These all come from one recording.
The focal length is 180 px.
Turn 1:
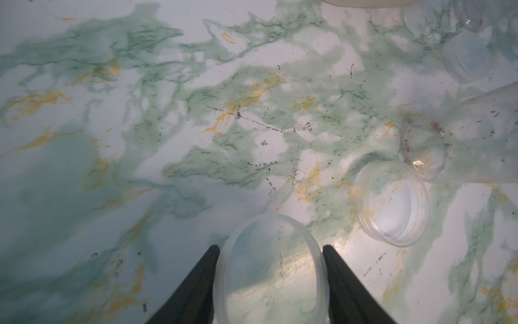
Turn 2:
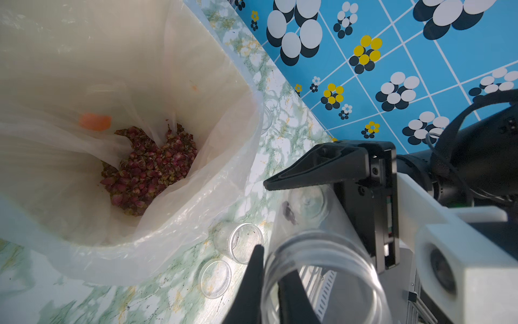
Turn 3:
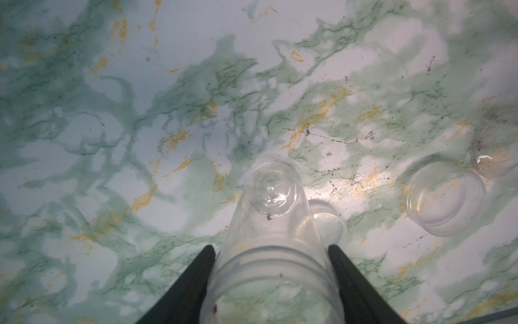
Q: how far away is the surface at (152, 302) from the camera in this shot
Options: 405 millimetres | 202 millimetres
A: 202 millimetres
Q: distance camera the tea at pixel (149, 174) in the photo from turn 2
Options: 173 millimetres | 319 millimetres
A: 319 millimetres
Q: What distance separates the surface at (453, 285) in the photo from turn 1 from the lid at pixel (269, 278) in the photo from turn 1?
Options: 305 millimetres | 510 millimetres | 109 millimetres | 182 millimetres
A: 182 millimetres
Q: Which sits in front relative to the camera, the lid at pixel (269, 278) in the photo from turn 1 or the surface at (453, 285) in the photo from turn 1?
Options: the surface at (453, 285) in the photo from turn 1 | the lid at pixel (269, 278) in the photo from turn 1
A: the lid at pixel (269, 278) in the photo from turn 1
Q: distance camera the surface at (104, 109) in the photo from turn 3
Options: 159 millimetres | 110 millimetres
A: 159 millimetres
